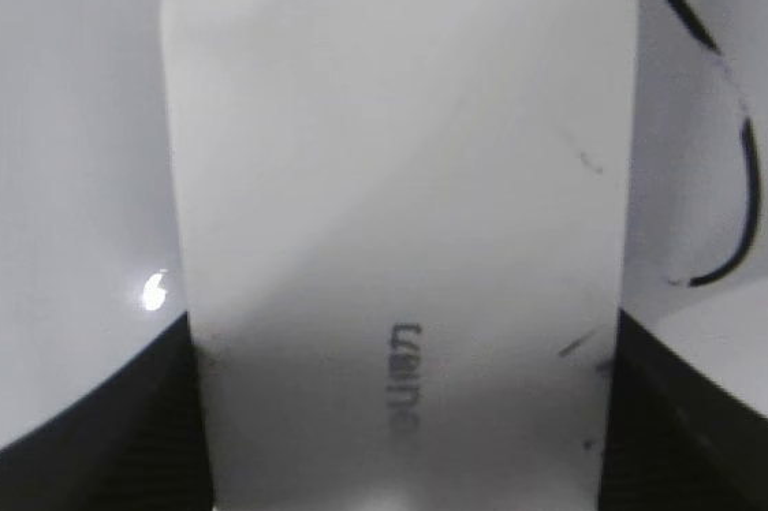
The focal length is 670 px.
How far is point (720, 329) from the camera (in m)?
0.138
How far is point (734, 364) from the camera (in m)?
0.141
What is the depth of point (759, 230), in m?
0.130
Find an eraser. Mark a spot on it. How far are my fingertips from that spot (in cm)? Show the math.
Where the fingertips would meet: pixel (402, 339), depth ≈ 12.1 cm
Eraser: pixel (399, 226), depth ≈ 9.2 cm
Ahead = object depth - fingertip depth = 9.2 - 12.1 = -2.9 cm
Right of the fingertips ≈ 0.0 cm
Down from the fingertips ≈ -2.2 cm
Distance = √(ahead² + right² + down²) = √((-2.9)² + 0.0² + (-2.2)²) = 3.6 cm
